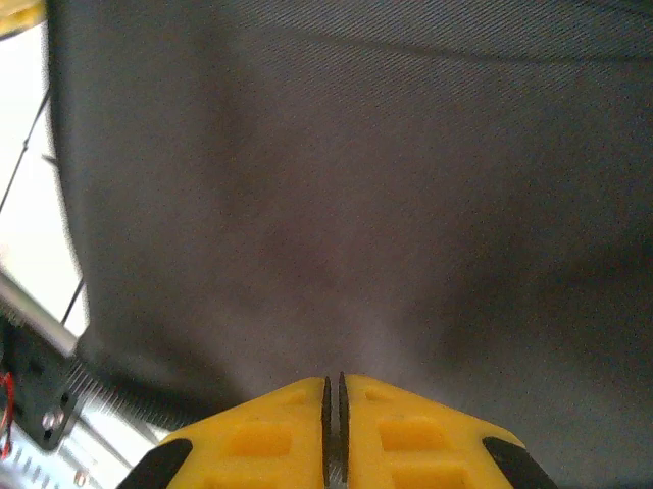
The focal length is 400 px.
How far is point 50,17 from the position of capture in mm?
150

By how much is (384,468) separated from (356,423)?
0.040ft

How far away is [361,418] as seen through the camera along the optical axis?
69 millimetres

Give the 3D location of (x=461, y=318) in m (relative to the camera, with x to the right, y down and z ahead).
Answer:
(0.049, 0.025, 0.145)

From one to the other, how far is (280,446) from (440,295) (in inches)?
3.65

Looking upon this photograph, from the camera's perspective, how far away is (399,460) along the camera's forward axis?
0.06 meters

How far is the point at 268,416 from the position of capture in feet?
0.23

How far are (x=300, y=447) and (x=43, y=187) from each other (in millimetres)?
331

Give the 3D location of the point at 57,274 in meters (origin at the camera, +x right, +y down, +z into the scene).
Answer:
(-0.204, 0.020, 0.304)

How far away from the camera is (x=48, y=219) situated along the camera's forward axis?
30.4 centimetres

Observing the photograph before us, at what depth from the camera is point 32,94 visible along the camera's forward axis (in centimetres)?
30.3

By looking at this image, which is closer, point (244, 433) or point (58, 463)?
point (244, 433)

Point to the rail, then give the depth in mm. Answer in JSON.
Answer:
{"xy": [35, 318], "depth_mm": 311}

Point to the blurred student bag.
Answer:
(357, 183)

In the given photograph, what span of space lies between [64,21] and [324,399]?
0.17m

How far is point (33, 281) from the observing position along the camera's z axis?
312mm

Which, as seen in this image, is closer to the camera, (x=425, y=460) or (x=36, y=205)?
(x=425, y=460)

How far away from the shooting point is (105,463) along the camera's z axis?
29.7 centimetres
